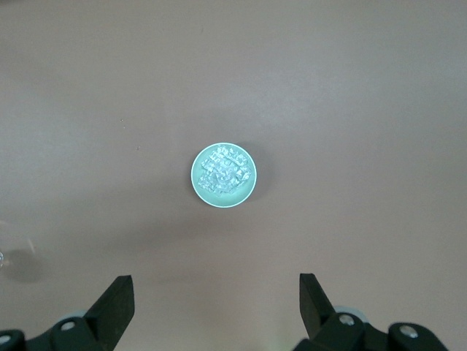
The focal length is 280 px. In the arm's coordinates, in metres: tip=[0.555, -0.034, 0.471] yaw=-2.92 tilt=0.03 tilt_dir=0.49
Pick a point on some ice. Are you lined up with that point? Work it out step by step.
Ice: pixel (223, 173)
Where the gripper would land: (233, 179)
Offset right in the picture ~ -0.020 m
Offset up in the picture ~ 0.013 m
Picture right, in the arm's axes = (cos(yaw), sin(yaw)) = (cos(-2.92), sin(-2.92)) = (-0.976, -0.220)
Picture up, in the arm's axes = (-sin(yaw), cos(yaw)) = (0.220, -0.976)
Move = offset right * picture right + offset up * picture up = -0.020 * (-0.976, -0.220) + 0.013 * (0.220, -0.976) = (0.022, -0.008) m
Goal = tip + move = (0.555, -0.034) + (0.022, -0.008) = (0.577, -0.042) m
Distance to move = sqrt(0.022**2 + (-0.008)**2) = 0.023 m
Lined up (within 0.02 m)? 0.023 >= 0.02, so no
